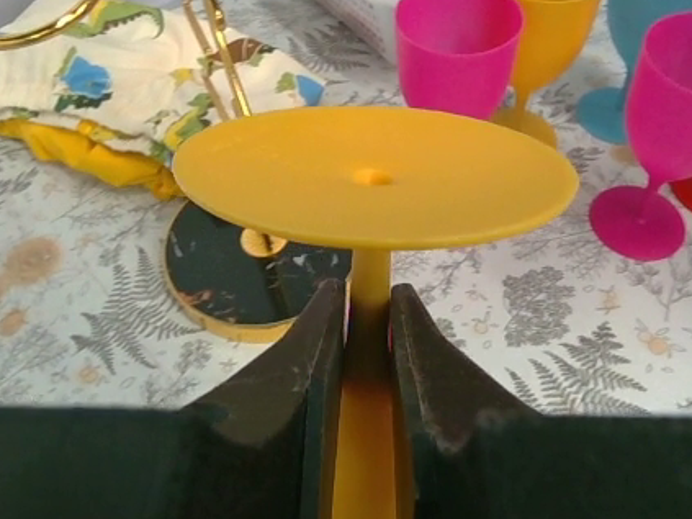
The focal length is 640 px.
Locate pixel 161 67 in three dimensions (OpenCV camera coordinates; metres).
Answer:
(-0.166, -0.173, 0.570)

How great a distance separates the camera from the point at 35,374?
0.453m

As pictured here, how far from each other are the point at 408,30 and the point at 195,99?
0.675 ft

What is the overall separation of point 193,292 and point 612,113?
395 mm

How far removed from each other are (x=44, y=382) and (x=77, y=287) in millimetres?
77

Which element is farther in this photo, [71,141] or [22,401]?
[71,141]

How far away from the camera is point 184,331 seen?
1.525 ft

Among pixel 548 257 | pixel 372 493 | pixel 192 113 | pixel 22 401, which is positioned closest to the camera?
pixel 372 493

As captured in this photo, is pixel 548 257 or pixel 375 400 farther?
pixel 548 257

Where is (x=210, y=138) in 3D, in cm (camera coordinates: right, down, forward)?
(-2.7, -2.4, 12.5)

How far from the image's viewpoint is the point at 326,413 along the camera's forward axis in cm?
9.2

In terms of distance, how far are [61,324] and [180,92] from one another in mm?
217

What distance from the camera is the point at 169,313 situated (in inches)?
18.69

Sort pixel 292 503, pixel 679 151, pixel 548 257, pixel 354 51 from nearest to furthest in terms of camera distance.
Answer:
1. pixel 292 503
2. pixel 679 151
3. pixel 548 257
4. pixel 354 51

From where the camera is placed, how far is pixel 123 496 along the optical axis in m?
0.033

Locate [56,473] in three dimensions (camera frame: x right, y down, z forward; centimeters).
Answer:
(-1.5, 1.1, 3.4)

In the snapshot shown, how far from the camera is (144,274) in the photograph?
496 mm

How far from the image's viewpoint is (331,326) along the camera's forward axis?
0.116 metres

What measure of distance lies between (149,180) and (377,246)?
1.552 feet

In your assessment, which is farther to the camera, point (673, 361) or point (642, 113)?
point (673, 361)

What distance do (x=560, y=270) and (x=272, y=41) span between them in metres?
0.382

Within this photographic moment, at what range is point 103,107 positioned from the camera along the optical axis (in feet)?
1.738

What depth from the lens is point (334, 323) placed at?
118 millimetres
